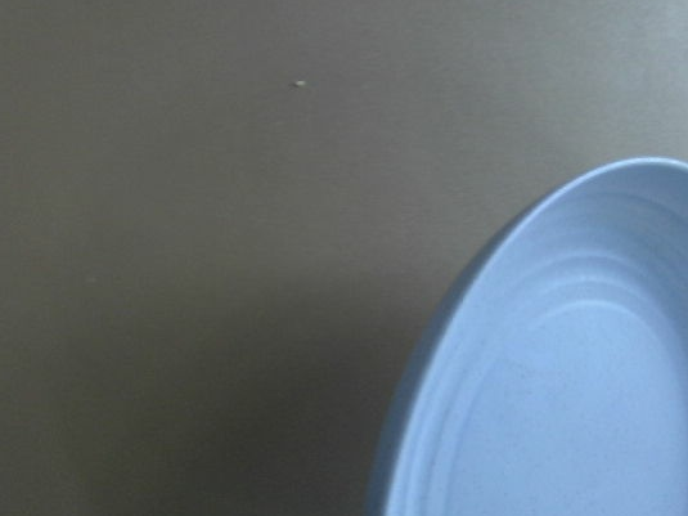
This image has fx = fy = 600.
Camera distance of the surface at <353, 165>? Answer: 222 millimeters
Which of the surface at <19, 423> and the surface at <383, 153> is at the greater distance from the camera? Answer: the surface at <383, 153>
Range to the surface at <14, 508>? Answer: 185 millimeters
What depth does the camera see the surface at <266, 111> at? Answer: 206 millimeters
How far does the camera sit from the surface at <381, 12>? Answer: 220 millimeters
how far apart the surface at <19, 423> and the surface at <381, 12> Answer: 187 millimeters
